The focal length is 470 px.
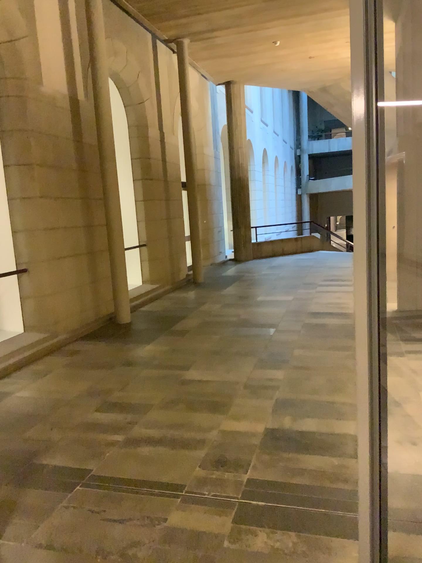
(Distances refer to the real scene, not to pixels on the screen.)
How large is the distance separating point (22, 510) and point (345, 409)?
214cm

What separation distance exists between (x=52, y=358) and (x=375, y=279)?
4131mm

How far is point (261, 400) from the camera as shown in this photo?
3.60 m

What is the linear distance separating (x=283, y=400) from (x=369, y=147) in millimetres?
2613

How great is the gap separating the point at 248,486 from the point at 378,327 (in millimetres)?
1419

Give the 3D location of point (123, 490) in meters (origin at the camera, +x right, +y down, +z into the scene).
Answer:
(-0.47, 1.17, 2.54)

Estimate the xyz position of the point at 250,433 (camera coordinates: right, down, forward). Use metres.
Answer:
(0.27, 1.04, 3.09)

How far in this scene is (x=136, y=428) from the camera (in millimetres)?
3258

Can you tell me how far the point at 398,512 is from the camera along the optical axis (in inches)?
89.3

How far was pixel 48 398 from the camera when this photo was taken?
3.90m

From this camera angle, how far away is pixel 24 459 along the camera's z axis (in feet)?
9.59

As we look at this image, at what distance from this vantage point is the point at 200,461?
2.77 m

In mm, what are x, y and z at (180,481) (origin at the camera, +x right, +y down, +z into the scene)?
(-165, 1139, 2586)

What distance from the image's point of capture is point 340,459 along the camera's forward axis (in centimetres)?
271

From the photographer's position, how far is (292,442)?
2.93m

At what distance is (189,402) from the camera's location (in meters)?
3.65

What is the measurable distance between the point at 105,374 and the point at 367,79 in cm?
372

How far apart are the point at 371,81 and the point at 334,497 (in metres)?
1.99
